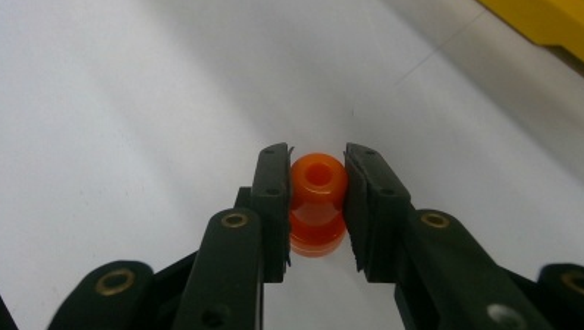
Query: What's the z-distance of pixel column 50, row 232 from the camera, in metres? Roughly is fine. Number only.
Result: 0.15
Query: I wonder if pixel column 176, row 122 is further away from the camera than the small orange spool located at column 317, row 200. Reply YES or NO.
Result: YES.
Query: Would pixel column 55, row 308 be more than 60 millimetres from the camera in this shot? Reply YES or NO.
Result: YES.
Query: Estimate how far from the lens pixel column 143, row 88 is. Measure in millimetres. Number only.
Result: 169
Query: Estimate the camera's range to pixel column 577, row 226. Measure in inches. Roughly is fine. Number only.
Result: 6
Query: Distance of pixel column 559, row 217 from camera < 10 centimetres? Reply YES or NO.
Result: NO.
